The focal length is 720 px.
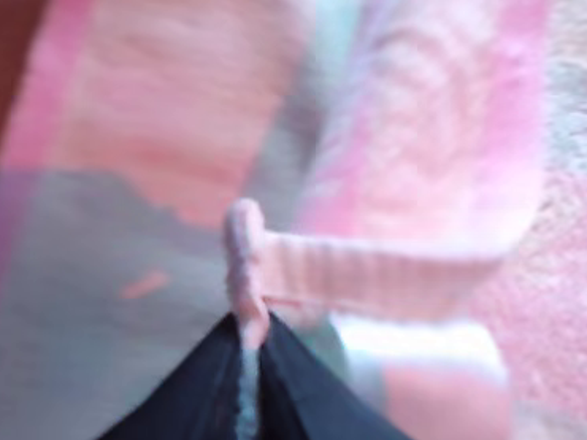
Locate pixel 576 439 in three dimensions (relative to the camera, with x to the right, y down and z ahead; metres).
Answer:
(0.079, 0.061, 0.215)

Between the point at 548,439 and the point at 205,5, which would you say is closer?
the point at 548,439

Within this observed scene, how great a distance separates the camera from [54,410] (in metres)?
0.192

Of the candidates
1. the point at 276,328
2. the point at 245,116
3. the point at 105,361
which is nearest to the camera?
the point at 276,328

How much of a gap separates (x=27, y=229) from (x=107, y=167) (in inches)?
1.18

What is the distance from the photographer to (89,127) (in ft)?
0.717

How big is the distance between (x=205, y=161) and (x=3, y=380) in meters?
0.086

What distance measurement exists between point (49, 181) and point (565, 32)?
18.3 centimetres

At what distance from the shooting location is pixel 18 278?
7.90 inches

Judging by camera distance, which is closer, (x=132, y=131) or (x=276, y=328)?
(x=276, y=328)

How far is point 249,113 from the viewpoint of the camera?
23.0 cm

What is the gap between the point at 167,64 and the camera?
0.755ft

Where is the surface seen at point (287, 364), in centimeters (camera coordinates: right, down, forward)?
(-0.1, 2.2, 11.0)

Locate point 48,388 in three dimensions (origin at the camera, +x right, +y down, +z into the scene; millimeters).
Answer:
(-67, 46, 194)

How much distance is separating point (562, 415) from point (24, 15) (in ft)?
0.671

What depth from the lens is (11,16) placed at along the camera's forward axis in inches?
8.88

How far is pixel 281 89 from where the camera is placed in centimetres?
23.5

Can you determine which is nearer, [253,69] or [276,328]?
[276,328]

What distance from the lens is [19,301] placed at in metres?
0.199

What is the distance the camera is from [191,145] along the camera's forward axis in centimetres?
22.3

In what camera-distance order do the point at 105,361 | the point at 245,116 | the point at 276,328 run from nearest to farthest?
the point at 276,328
the point at 105,361
the point at 245,116

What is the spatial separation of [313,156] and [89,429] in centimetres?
10.5

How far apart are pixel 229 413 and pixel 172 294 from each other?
0.102 m
